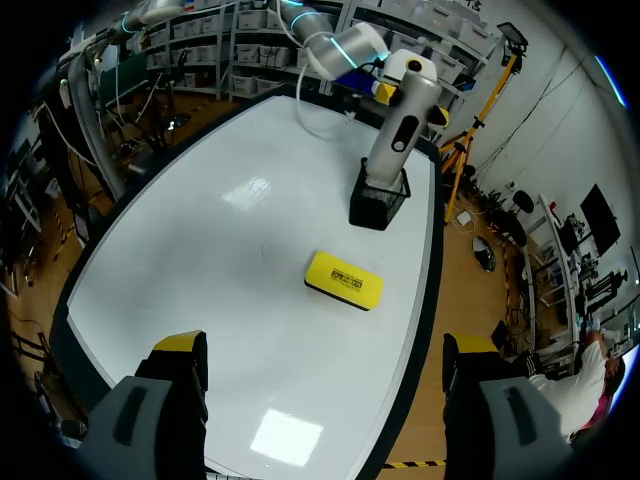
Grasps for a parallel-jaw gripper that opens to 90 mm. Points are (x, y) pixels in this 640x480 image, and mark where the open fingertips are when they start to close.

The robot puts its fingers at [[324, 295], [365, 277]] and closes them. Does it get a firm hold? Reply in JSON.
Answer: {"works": false, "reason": "too_narrow"}

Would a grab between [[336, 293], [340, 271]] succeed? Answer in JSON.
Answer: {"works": false, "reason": "too_narrow"}

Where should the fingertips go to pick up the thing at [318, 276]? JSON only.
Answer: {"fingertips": [[334, 312], [357, 263]]}

